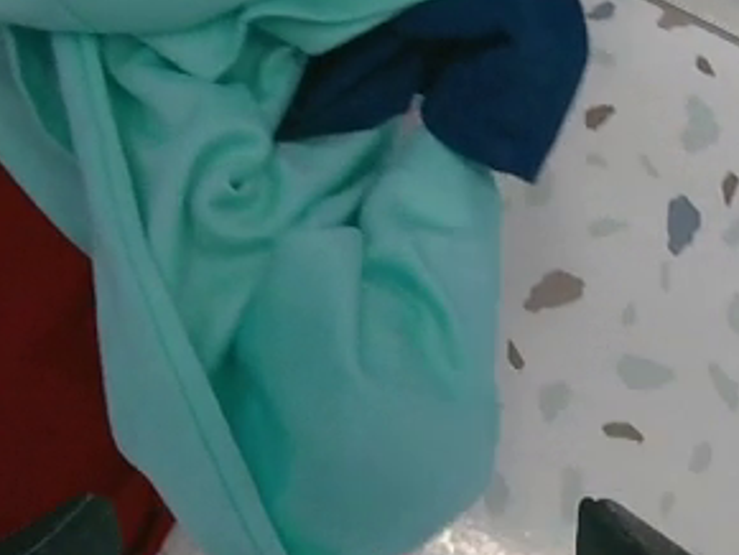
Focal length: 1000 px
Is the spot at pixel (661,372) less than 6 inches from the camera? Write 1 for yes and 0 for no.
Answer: 0
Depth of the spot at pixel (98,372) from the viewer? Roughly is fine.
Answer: 11 inches
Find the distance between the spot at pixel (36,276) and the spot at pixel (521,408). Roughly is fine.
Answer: 6 inches
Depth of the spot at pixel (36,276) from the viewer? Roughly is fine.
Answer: 11 inches
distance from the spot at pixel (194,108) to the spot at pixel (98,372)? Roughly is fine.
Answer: 4 inches
